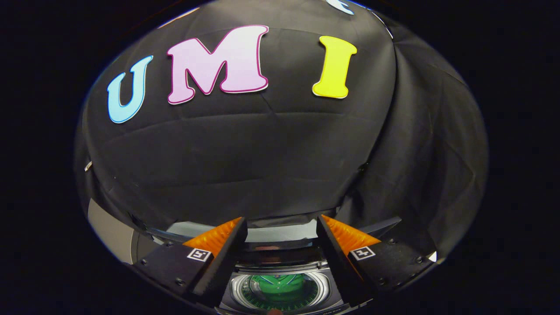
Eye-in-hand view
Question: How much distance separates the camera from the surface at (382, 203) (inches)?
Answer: 24.9 in

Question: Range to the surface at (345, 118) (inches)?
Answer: 21.1 in

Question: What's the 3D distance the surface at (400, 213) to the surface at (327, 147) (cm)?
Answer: 57.1 cm

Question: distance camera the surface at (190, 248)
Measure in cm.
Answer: 6.4 cm

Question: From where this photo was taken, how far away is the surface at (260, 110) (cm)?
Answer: 46.4 cm

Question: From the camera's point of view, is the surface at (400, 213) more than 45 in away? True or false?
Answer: false

